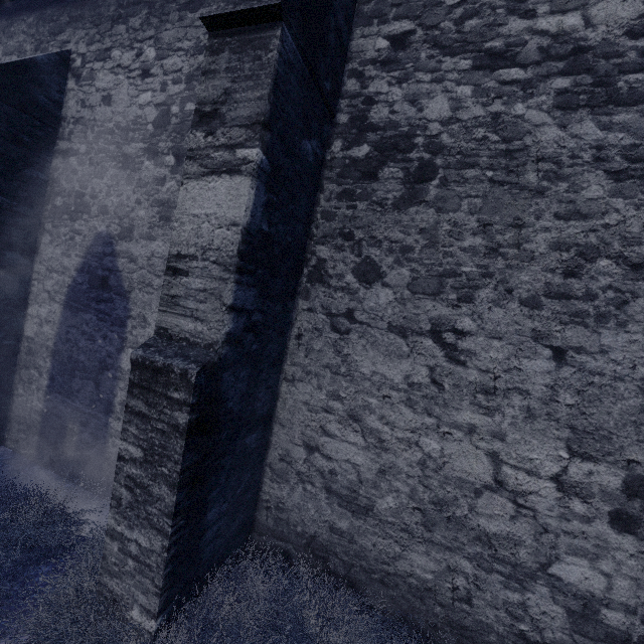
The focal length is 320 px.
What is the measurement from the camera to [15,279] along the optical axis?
4.61 metres

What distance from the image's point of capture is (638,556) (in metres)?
2.28

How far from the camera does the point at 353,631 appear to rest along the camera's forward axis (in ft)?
8.83

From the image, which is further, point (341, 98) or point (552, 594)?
point (341, 98)

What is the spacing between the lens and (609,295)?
240 centimetres

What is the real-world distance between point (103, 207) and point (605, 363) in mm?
5686

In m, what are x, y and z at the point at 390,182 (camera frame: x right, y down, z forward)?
(0.64, -1.30, 3.00)

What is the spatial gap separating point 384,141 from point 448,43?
3.15 feet

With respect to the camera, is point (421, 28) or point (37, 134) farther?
point (37, 134)

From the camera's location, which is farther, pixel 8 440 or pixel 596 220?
pixel 8 440

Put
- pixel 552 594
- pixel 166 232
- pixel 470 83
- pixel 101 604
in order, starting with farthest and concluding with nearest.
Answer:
pixel 166 232, pixel 470 83, pixel 552 594, pixel 101 604

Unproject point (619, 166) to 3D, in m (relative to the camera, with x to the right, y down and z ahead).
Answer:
(2.23, -1.16, 2.41)

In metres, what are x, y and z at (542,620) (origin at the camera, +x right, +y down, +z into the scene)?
(1.68, 2.27, 2.45)

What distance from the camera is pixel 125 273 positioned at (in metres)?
4.11

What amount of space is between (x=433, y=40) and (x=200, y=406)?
3.70 metres

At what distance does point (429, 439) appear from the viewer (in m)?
2.79

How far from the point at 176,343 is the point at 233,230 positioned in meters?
0.93

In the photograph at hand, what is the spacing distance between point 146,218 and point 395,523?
4356mm

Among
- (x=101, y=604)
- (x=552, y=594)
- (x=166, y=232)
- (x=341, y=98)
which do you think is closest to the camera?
(x=101, y=604)

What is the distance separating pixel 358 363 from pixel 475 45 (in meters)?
2.97

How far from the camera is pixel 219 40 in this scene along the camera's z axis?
2387mm

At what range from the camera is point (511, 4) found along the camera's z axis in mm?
2711

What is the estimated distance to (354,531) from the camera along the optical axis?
2.97 meters
